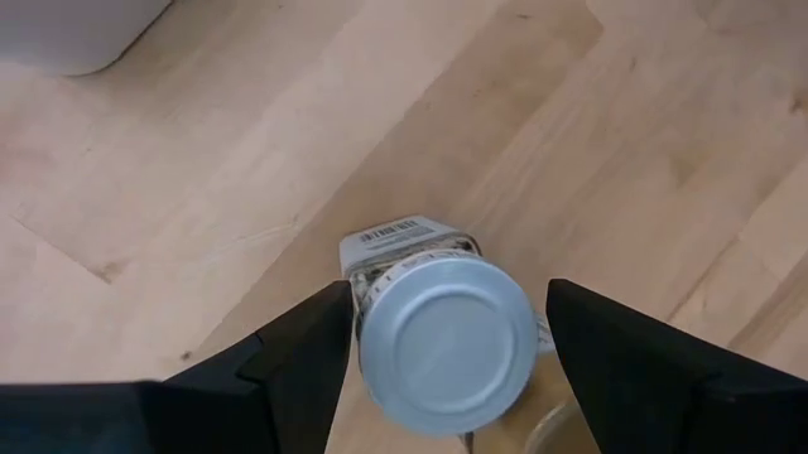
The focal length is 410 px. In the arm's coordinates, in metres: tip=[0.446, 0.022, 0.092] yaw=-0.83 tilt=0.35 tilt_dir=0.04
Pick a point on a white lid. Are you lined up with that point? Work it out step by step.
White lid: pixel (450, 329)
Where the gripper would land: (445, 302)
Gap right in the picture ≈ -0.003 m
Gap up in the picture ≈ -0.002 m
Picture right, in the arm's axes = (cos(yaw), sin(yaw)) = (cos(-0.83), sin(-0.83)) = (0.675, -0.738)
Picture up, in the arm's axes = (-sin(yaw), cos(yaw)) = (0.738, 0.675)
Move = gap right · picture right + gap up · picture up = -0.003 · (0.675, -0.738) + (-0.002) · (0.738, 0.675) = (-0.004, 0.001) m
Target = tip + move = (0.446, 0.022) + (-0.004, 0.001) = (0.442, 0.023) m
Distance to move = √((-0.004)² + 0.001²) = 0.004 m
Lined up (within 0.02 m)? 0.004 < 0.02, so yes
